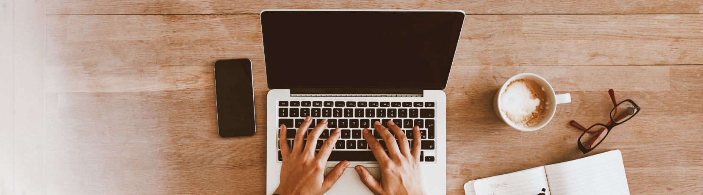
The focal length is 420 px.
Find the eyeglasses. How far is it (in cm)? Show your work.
Pixel: (604, 129)
Endpoints: (579, 146), (633, 101)
Span in the image = √((633 − 579)² + (146 − 101)²) = 70 px
True span ≈ 12.7 cm
Depth = focal length × true span ÷ span in the image = 420 × 12.7 ÷ 70 = 76.2 cm
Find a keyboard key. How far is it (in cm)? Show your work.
Pixel: (351, 155)
Endpoints: (327, 157), (375, 157)
Span in the image = 375 − 327 = 48 px
True span ≈ 8.2 cm
Depth = focal length × true span ÷ span in the image = 420 × 8.2 ÷ 48 = 71.7 cm
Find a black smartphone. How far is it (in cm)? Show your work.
Pixel: (235, 98)
Endpoints: (233, 59), (237, 136)
Span in the image = √((237 − 233)² + (136 − 59)²) = 77 px
True span ≈ 13.5 cm
Depth = focal length × true span ÷ span in the image = 420 × 13.5 ÷ 77 = 73.6 cm
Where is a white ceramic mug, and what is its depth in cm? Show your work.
Pixel: (549, 104)
Endpoints: (493, 105), (570, 97)
Span in the image = √((570 − 493)² + (105 − 97)²) = 77 px
True span ≈ 12.8 cm
Depth = focal length × true span ÷ span in the image = 420 × 12.8 ÷ 77 = 69.8 cm
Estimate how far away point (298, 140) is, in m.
0.718
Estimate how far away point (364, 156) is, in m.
0.727
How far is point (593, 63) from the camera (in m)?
0.760
